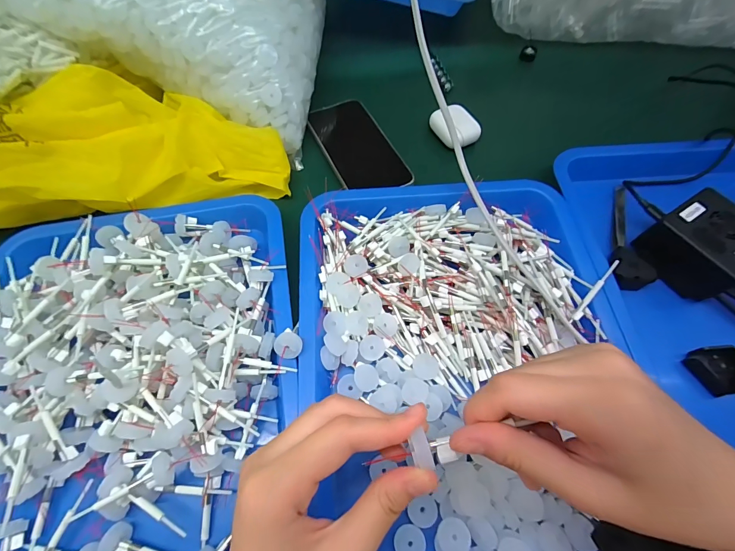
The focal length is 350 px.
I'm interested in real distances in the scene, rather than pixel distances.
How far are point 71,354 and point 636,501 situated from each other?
0.374 metres

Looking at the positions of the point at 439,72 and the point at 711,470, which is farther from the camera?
the point at 439,72

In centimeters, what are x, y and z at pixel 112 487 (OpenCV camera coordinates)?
(-17.3, 14.4, 23.5)

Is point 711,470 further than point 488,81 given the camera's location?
No

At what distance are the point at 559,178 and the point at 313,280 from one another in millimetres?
270

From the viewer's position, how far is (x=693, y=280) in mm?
311

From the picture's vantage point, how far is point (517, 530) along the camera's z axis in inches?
9.06

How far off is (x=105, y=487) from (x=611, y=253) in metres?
0.463

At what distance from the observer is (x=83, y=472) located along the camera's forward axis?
24.8 centimetres

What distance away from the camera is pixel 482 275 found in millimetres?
301

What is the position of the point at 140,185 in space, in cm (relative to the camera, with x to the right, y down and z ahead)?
(-22.0, -8.8, 33.5)

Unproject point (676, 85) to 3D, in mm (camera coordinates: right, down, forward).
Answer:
(369, -226, 411)

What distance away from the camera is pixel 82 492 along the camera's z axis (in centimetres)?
24.7

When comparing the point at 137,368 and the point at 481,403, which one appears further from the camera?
the point at 137,368

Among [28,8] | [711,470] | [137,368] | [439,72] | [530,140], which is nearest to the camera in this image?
[711,470]

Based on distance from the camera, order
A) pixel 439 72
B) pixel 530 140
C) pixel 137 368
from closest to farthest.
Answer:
pixel 137 368, pixel 530 140, pixel 439 72

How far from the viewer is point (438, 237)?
1.105 ft

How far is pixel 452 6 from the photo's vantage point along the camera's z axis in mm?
506

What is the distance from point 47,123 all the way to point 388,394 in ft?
1.306

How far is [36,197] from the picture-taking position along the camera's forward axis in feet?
1.022

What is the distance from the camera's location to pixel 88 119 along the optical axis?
0.328 m

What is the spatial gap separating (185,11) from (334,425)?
38.4 centimetres

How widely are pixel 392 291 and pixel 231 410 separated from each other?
160 mm
